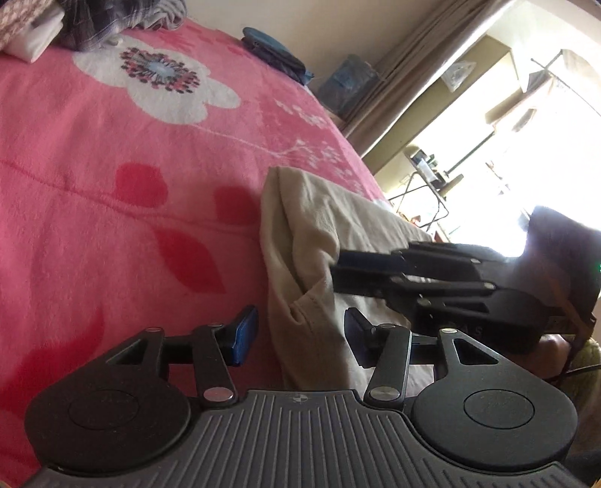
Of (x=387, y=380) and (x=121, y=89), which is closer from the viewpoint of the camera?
(x=387, y=380)

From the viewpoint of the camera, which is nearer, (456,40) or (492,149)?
(456,40)

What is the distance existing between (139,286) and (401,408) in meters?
0.14

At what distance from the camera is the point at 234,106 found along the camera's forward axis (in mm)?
357

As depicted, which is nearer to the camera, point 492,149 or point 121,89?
point 121,89

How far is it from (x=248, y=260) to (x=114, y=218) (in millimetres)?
104

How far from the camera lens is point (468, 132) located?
1.79 meters

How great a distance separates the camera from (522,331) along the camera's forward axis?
0.390 feet

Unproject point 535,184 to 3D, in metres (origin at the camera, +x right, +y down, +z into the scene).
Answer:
(2.329, -0.628, 2.023)

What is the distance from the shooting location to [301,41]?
4.474 ft

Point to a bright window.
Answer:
[533, 157]

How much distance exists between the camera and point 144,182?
18.1 cm

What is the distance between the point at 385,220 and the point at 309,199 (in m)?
0.13

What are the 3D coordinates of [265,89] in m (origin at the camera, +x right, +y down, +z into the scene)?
(-0.073, -0.315, 0.495)

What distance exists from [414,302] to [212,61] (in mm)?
532

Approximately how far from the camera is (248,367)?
0.517ft

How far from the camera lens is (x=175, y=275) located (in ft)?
0.53

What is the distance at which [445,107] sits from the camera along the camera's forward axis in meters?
1.55
